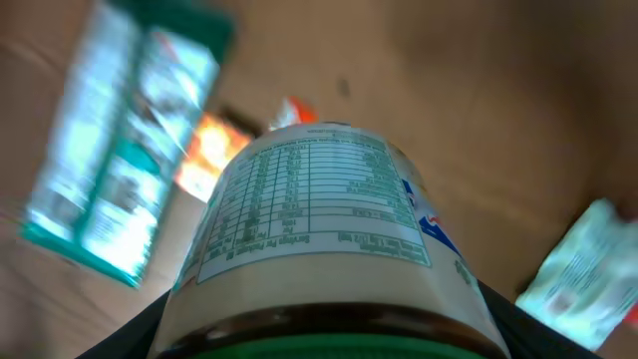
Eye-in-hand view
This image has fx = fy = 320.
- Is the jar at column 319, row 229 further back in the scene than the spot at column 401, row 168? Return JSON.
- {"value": false}
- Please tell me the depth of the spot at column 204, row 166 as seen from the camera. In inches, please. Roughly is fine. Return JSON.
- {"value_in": 12}
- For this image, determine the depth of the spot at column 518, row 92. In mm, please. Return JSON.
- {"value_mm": 309}
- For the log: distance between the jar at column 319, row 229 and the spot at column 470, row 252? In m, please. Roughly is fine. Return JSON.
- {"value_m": 0.32}
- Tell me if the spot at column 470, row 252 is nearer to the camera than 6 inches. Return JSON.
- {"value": false}
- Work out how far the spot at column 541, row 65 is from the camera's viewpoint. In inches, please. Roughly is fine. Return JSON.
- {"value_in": 12}
